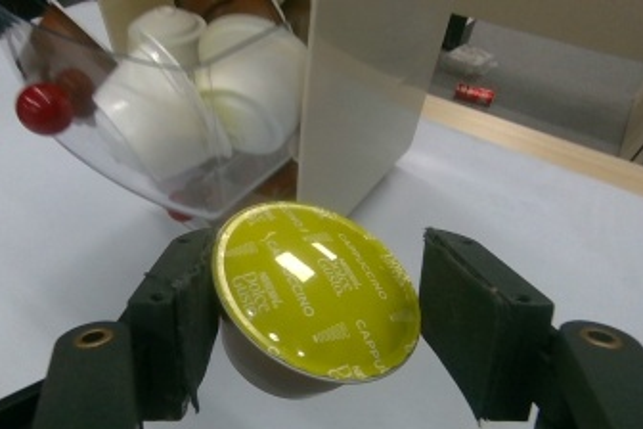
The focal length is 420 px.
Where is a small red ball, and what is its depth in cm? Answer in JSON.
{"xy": [43, 102], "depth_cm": 13.4}
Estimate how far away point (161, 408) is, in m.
0.074
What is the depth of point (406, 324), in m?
0.094
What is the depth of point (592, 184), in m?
0.325
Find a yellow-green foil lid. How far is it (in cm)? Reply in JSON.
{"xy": [314, 290], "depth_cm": 9.6}
